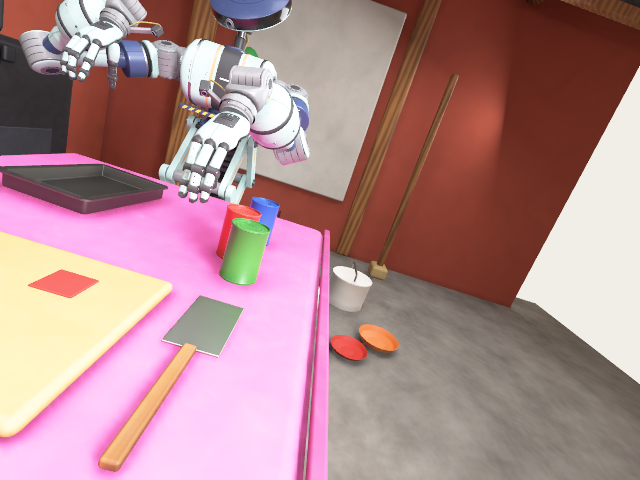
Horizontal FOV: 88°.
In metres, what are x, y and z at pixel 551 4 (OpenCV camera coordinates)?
(2.016, -2.050, 2.901)

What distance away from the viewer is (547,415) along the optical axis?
1.93 metres

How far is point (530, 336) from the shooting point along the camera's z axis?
10.040 feet

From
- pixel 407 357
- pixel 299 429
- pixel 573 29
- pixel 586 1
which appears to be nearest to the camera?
pixel 299 429

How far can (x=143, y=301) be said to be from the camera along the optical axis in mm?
417

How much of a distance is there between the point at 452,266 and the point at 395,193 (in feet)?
3.36

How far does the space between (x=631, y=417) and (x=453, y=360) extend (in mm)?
1263

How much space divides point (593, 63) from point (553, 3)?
650mm

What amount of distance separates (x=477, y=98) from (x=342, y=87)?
4.176 ft

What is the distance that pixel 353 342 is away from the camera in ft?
6.49

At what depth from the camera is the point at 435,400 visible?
173.3 centimetres

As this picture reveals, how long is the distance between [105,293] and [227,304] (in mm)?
157

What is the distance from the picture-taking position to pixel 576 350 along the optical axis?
3.10 meters

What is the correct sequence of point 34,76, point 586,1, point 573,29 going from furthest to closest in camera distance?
point 573,29
point 586,1
point 34,76

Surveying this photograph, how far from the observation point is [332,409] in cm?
144.8

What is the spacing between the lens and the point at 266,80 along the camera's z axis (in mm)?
599

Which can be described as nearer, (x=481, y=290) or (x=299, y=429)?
(x=299, y=429)

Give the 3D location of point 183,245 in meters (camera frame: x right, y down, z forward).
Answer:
(-0.268, 0.011, 0.654)

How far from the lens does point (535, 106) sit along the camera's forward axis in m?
3.13

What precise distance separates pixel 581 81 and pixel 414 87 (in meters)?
1.52

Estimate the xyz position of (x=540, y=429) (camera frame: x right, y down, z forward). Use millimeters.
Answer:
(1180, 1014, 1783)

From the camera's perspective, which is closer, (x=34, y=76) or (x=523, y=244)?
(x=34, y=76)

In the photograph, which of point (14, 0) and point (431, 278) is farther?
point (431, 278)
